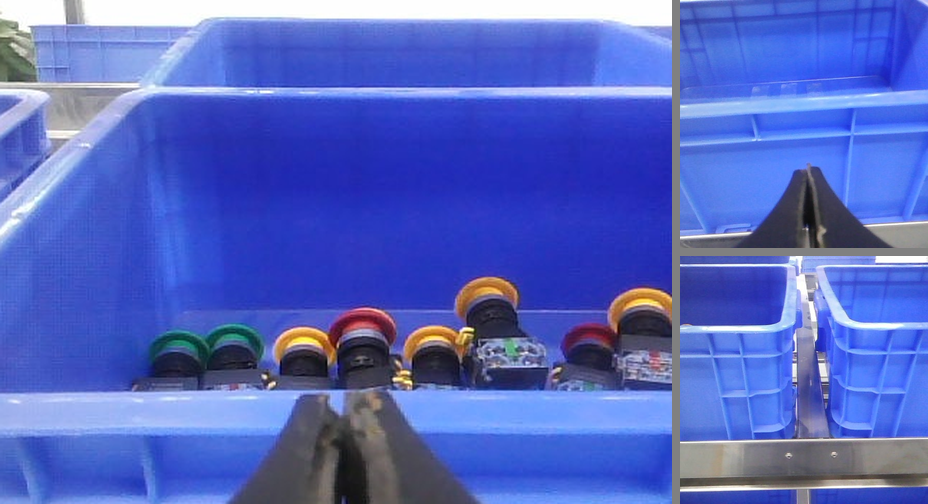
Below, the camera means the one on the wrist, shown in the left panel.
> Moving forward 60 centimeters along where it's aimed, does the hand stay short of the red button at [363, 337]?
no
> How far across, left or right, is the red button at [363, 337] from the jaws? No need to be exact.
0.02 meters to the right, more or less.
